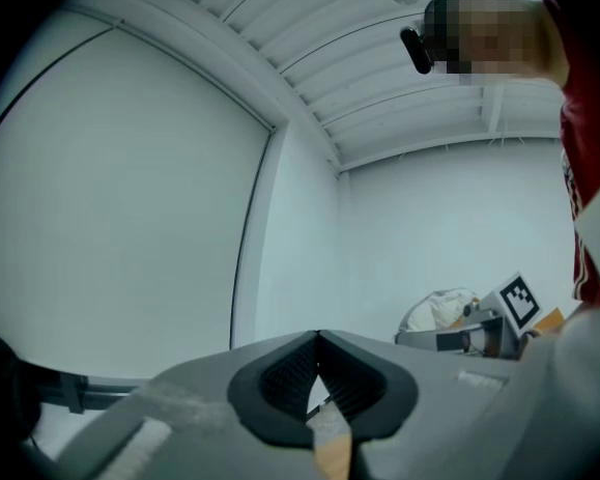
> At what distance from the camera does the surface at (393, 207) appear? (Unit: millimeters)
Roughly 1524 mm.
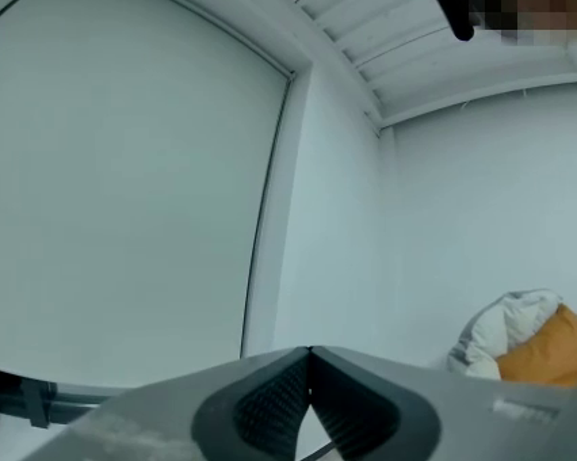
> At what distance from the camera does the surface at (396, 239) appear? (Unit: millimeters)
Roughly 1520 mm.
